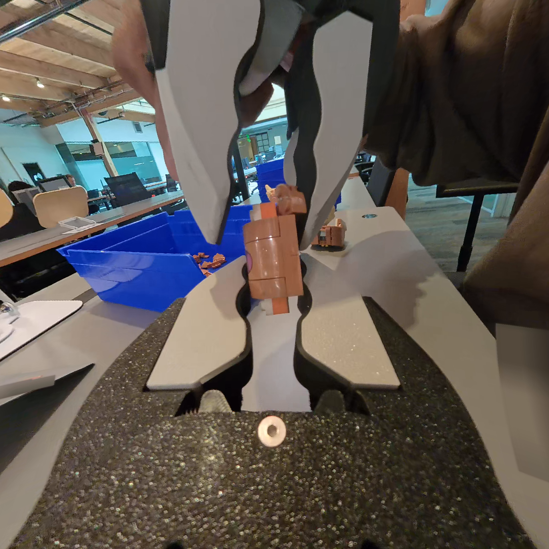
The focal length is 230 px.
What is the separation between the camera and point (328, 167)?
0.314 feet

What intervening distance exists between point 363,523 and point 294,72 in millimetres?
139

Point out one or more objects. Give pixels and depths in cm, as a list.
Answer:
- brown lego assembly (272, 261): 9.3 cm
- grey table (386, 267): 34.6 cm

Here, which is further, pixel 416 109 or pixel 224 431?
pixel 416 109

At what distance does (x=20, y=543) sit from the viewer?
0.039m

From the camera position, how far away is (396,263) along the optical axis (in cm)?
35.1

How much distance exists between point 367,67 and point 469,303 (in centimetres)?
26.8

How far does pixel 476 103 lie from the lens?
220mm

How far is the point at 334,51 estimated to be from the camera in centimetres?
8.8

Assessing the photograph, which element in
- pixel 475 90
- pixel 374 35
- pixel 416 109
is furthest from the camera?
pixel 416 109

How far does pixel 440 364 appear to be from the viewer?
192 mm

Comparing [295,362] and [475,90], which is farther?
[475,90]

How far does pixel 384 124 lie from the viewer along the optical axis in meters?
0.250

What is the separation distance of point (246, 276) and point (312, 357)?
0.060 m

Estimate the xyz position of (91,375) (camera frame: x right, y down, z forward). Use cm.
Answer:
(-19.6, 10.9, 24.7)

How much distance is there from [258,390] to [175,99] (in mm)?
202

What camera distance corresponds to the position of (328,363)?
0.224 ft

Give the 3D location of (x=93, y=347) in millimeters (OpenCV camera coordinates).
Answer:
(-228, 93, 291)
